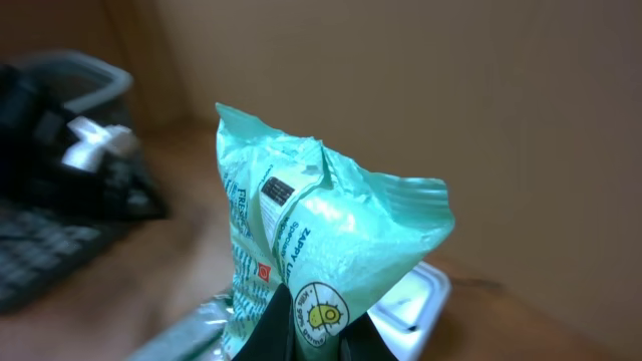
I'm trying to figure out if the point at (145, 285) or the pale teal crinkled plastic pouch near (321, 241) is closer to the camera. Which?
The pale teal crinkled plastic pouch near (321, 241).
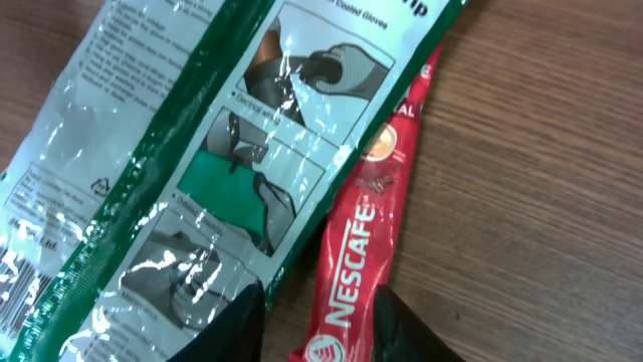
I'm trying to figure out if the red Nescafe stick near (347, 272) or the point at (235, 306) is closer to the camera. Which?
The point at (235, 306).
